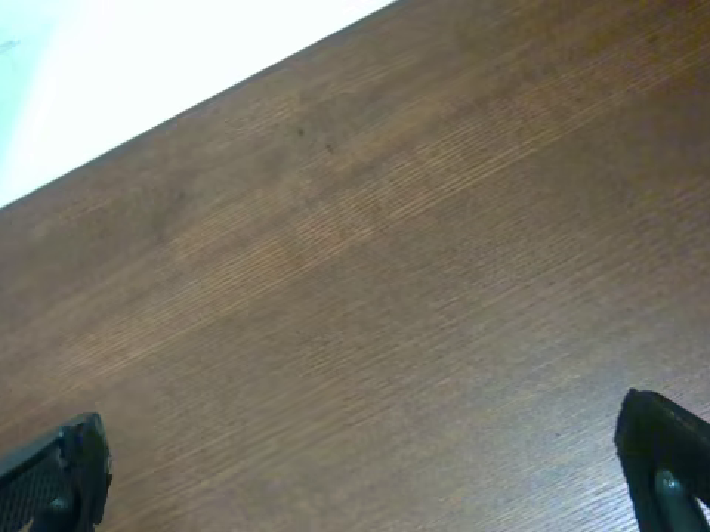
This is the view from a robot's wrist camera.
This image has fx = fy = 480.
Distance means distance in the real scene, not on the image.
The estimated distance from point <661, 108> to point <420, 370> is 24.1 centimetres.
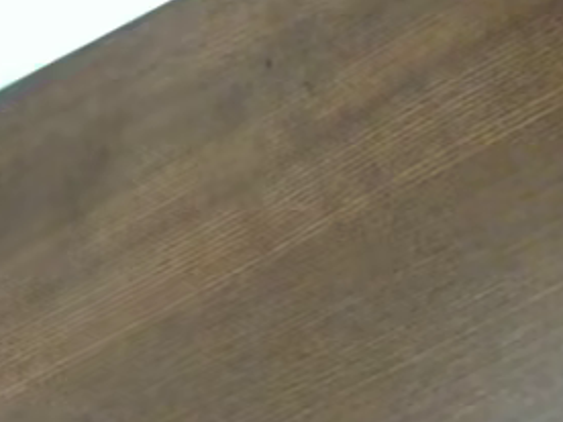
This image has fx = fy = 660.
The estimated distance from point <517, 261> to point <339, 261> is 8.4 centimetres.
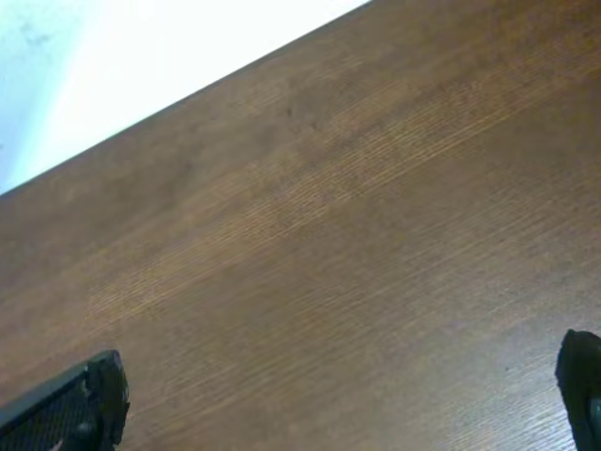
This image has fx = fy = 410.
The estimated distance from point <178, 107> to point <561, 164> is 31.9 centimetres.
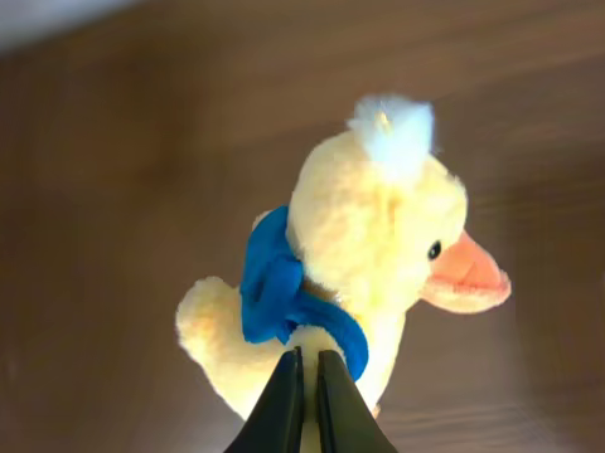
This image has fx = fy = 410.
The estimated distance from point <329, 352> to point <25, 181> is 44.6 centimetres.
